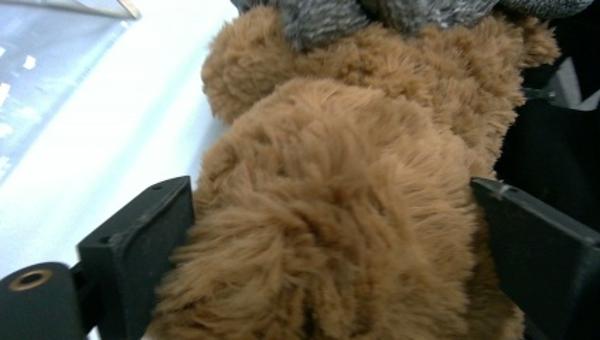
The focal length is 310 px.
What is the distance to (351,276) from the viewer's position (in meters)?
0.074

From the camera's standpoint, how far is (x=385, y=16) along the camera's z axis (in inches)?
5.04

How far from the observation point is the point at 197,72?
276 millimetres

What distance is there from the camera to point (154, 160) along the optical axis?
225 millimetres

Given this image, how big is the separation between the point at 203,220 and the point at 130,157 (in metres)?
0.173

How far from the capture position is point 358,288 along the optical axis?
74 millimetres

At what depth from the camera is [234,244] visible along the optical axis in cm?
7.6

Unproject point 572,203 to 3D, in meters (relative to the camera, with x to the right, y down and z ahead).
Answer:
(0.200, 0.025, 0.222)

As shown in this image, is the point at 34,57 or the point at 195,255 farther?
the point at 34,57

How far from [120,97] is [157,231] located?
23.3cm

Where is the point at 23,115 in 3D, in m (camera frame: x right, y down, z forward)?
(-0.219, -0.043, 0.241)

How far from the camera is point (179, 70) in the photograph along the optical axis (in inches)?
10.90

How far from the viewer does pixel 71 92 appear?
25.6 cm

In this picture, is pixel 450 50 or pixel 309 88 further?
pixel 450 50

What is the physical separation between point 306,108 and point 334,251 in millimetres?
43

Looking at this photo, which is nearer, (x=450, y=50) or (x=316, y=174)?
(x=316, y=174)

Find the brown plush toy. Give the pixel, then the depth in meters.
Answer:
[333,234], 0.076 meters

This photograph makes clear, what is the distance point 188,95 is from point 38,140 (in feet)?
0.377
